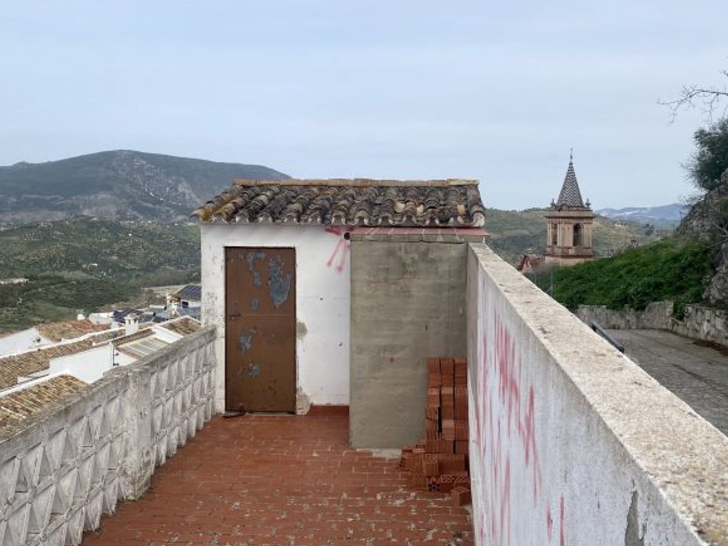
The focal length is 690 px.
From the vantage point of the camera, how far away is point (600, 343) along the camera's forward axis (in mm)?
2335

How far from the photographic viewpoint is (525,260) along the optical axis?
41756 millimetres

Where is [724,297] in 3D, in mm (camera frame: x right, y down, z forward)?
(8657, 583, 17258)

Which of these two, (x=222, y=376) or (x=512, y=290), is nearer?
(x=512, y=290)

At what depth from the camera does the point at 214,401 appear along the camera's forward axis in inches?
342

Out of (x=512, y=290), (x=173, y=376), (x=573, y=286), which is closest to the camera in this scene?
(x=512, y=290)

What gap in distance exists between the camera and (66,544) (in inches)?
195

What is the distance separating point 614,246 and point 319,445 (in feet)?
216

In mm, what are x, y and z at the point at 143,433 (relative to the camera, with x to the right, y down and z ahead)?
(-1986, 1441, 6217)

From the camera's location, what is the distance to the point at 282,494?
20.8 ft

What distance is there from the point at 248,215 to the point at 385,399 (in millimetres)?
2884

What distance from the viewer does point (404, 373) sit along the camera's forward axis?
24.3 ft

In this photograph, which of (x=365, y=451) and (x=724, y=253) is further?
(x=724, y=253)

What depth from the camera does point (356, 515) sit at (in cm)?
591

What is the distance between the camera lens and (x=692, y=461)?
1.27 meters

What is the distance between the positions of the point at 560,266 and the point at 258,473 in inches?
1518

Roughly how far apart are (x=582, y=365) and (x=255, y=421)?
700 cm

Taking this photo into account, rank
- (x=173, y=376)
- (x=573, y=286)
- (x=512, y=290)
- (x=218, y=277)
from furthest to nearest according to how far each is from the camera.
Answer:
(x=573, y=286) → (x=218, y=277) → (x=173, y=376) → (x=512, y=290)

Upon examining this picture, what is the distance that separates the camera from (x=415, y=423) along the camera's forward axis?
7398 mm

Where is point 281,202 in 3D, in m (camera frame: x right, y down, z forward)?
(-1.11, -0.96, 9.31)

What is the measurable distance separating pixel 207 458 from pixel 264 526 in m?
1.75

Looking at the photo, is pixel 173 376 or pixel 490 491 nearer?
pixel 490 491

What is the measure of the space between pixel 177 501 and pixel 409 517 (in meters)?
2.02
